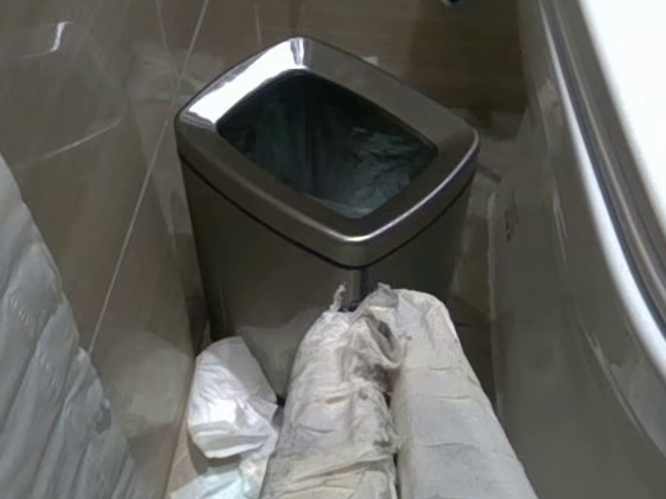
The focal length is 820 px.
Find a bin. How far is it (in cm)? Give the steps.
Position in the image: (327, 158)
Edge pixels: (201, 264), (453, 113)
Size in pixels = sqrt((453 - 201)**2 + (264 - 113)**2) = 294 px
Real size ~ 26.3 cm
Distance from the camera = focal length * real size / size in pixels = 820 * 26.3 / 294 = 73.4 cm
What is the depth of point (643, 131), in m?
0.437
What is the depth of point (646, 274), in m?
0.413
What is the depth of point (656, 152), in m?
0.428
